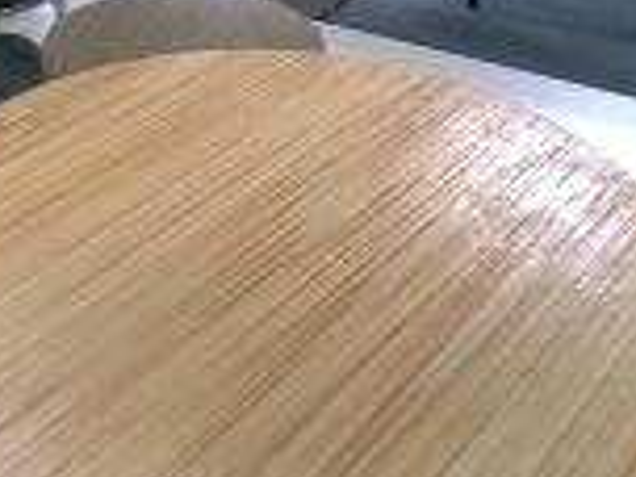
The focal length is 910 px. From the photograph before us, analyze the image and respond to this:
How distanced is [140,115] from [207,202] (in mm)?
13

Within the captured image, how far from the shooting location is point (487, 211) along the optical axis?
0.229 ft

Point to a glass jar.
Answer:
[286, 320]

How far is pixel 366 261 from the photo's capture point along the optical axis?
64 millimetres

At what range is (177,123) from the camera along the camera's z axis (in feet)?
0.246

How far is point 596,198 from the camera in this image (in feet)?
0.239

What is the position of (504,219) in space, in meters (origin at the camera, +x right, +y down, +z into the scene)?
(0.013, -0.001, 0.069)

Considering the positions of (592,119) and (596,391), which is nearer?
(596,391)

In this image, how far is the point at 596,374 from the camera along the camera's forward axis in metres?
0.058

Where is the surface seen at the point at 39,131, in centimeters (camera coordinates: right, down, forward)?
(-2.3, -0.9, 7.2)

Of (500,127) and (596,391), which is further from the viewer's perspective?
(500,127)

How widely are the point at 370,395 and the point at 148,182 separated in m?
0.025

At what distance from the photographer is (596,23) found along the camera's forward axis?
2.206 metres

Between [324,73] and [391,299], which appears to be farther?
[324,73]

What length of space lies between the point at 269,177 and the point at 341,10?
84.61 inches

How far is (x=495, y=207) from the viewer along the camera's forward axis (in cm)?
7.0

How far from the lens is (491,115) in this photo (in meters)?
0.081
